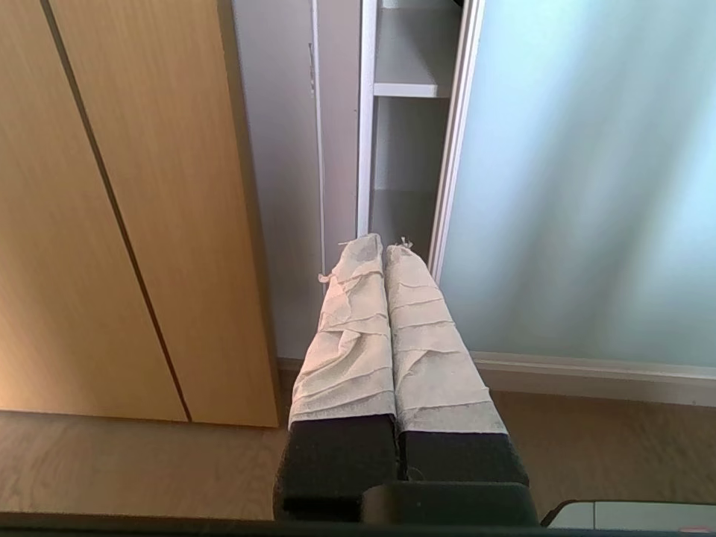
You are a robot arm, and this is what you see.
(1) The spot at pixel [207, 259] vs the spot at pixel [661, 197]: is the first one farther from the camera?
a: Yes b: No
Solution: b
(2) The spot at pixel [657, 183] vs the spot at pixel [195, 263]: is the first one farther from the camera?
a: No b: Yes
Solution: b
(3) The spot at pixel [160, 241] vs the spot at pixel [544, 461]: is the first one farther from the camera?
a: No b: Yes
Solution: a
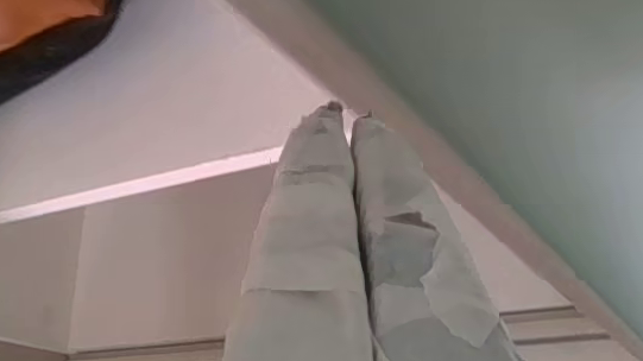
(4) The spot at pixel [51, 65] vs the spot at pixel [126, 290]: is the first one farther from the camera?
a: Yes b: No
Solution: b
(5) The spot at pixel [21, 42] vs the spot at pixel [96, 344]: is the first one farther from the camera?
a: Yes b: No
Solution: b
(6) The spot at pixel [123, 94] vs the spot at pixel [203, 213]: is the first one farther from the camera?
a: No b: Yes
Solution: a
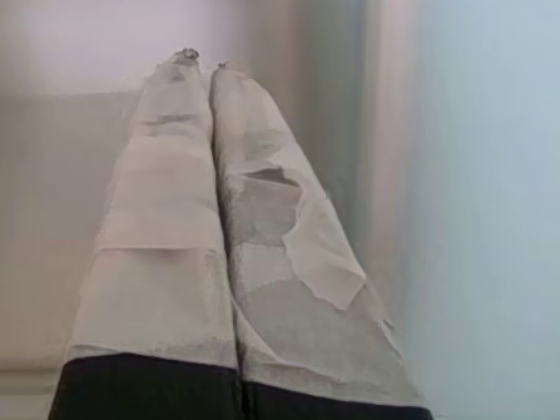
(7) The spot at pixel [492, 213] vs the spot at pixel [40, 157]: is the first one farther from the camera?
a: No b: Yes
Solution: a
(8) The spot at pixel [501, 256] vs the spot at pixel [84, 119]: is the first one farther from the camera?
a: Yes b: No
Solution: b
